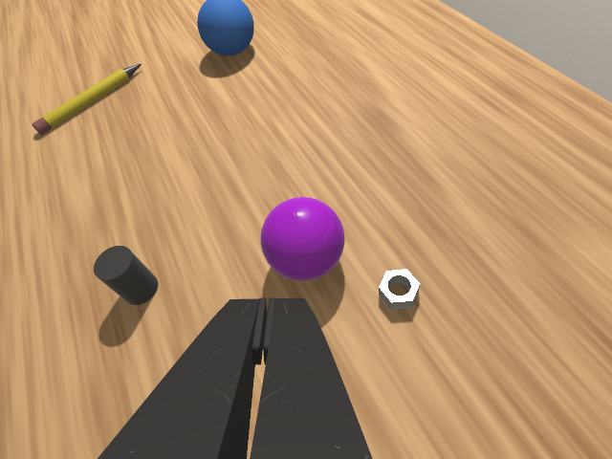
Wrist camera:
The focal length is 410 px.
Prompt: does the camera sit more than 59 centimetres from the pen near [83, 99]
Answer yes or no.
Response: no

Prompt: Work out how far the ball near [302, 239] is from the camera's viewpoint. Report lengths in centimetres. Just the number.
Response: 17.5

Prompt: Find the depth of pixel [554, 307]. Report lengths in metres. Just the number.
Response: 0.179

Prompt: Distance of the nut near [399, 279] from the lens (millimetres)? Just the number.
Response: 193

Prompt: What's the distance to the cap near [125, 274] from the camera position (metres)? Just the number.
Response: 0.191

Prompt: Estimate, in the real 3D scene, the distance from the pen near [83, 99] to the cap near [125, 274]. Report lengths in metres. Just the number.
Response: 0.191

